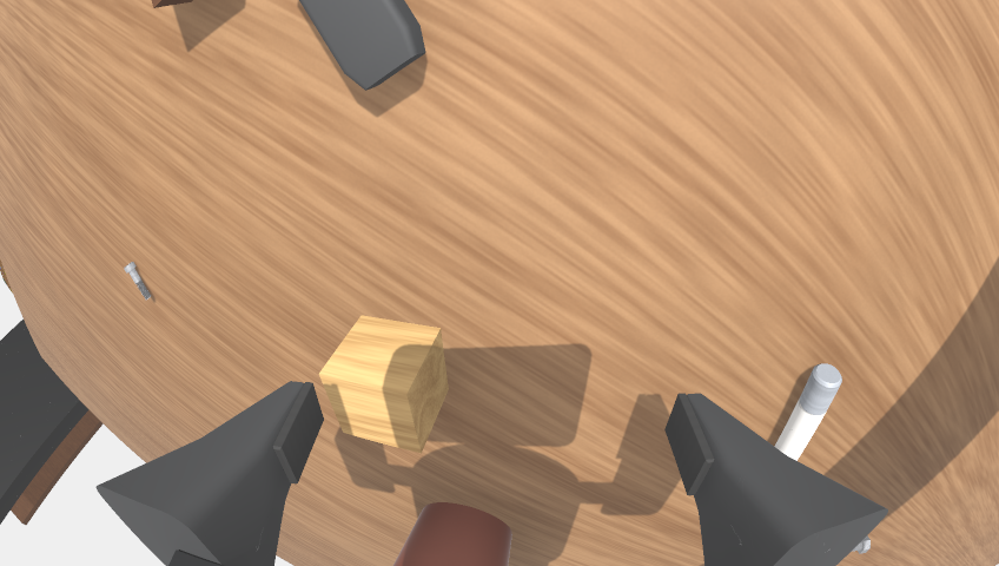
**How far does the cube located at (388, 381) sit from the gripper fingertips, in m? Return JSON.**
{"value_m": 0.031}

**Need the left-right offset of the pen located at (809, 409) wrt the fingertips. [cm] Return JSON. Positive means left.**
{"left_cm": -9.4}

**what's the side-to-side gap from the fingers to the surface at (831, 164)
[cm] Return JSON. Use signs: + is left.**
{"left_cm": -7.6}

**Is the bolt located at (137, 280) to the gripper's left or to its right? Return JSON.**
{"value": "left"}

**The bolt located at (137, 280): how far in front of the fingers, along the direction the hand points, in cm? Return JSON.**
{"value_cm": 6.4}

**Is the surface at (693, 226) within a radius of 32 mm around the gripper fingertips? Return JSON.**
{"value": false}

